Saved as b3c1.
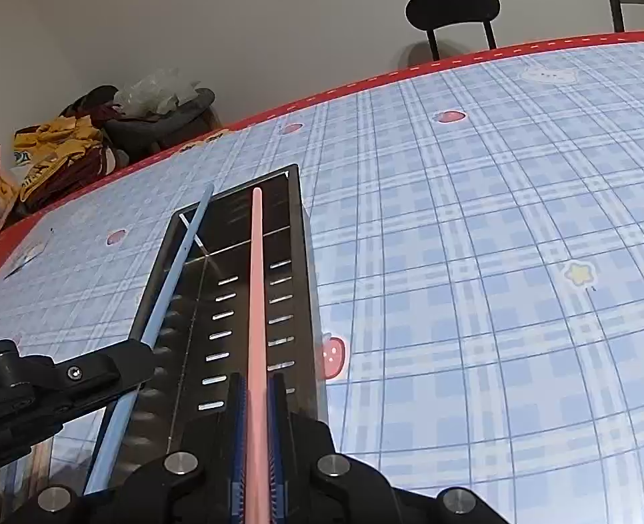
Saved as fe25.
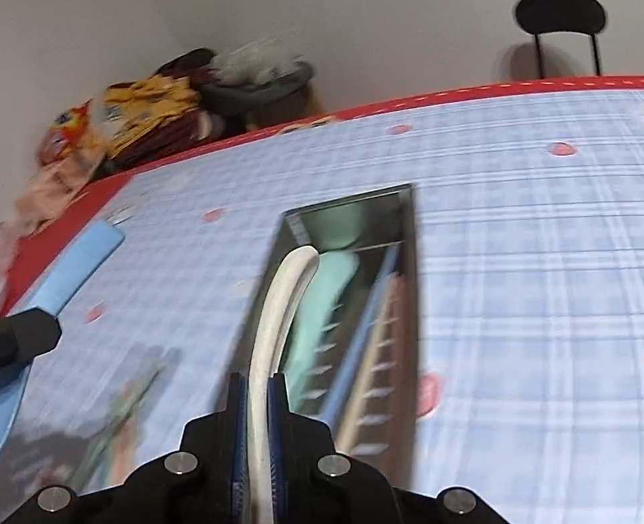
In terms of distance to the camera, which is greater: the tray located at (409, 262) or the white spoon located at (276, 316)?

the tray

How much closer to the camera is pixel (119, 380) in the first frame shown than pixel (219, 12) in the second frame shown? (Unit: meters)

1.002 meters

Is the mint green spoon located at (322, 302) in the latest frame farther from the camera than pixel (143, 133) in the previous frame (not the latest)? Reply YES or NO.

NO

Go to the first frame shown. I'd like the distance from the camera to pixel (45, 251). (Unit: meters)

0.465 meters

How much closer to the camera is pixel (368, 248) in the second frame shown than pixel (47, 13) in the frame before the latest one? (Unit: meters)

0.688 meters

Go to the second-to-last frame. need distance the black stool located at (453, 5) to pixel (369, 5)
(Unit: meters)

0.280 meters

